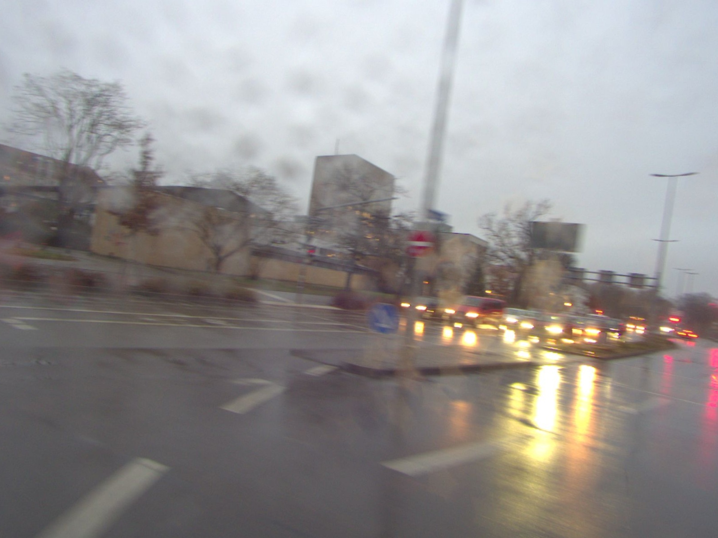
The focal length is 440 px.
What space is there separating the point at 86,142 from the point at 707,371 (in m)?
49.8

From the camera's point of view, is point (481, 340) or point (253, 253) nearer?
point (481, 340)

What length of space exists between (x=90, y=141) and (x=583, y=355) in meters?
47.7

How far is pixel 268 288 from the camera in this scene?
31.1 meters

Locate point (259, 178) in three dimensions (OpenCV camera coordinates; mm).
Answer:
(-6638, -5776, 29103)

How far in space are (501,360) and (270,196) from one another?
74.5 ft

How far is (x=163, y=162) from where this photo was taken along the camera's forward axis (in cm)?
1819

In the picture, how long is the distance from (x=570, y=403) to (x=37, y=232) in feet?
160

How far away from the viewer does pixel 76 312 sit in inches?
405

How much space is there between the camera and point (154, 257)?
35.5 m

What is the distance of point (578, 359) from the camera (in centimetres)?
1602

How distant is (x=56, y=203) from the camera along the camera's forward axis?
139ft

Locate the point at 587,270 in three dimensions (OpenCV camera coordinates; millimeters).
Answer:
(29953, 256, 60107)

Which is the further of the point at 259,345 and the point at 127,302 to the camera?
the point at 127,302

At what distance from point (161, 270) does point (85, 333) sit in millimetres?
24905

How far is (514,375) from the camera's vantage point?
34.1 ft

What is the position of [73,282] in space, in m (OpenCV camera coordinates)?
(-10.97, 0.51, 16.42)

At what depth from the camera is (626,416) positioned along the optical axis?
7.59 metres

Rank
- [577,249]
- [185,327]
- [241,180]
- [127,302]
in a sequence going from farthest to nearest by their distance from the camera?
[241,180] → [127,302] → [577,249] → [185,327]

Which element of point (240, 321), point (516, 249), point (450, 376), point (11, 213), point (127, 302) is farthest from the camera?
point (516, 249)

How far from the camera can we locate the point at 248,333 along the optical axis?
1117cm

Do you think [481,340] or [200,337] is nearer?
[200,337]

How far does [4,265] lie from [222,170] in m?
15.9
